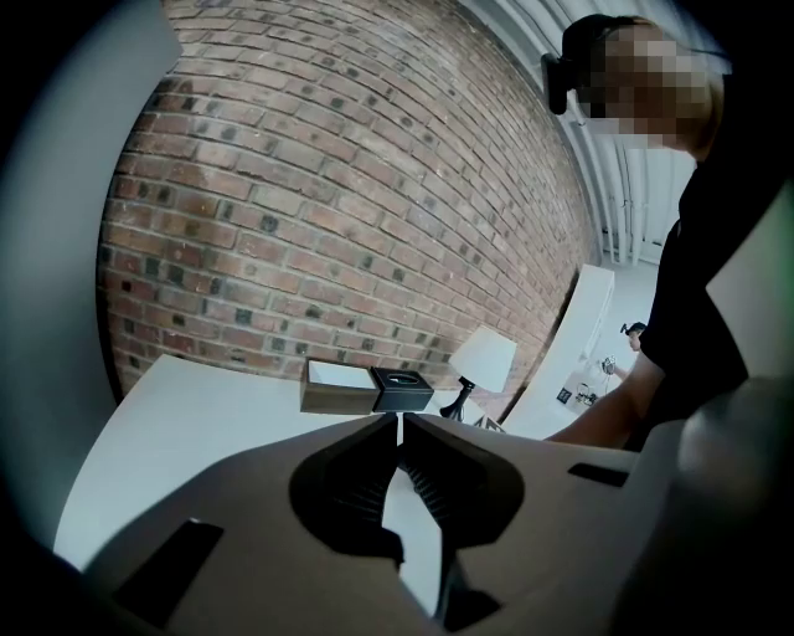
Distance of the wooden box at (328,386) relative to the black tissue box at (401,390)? 226 millimeters or so.
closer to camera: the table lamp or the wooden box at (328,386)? Closer: the wooden box
